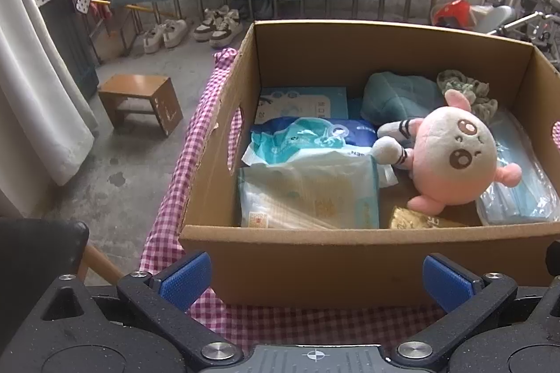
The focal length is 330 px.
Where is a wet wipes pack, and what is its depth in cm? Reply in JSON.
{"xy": [283, 140], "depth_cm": 32.9}
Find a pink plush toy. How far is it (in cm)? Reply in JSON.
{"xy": [452, 162], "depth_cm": 28.1}
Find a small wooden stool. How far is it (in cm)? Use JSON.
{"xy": [120, 88], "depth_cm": 99.9}
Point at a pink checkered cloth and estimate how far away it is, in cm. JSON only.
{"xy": [243, 325], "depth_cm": 24.5}
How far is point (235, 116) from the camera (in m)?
0.303
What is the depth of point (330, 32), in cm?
36.1
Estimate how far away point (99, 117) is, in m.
1.195
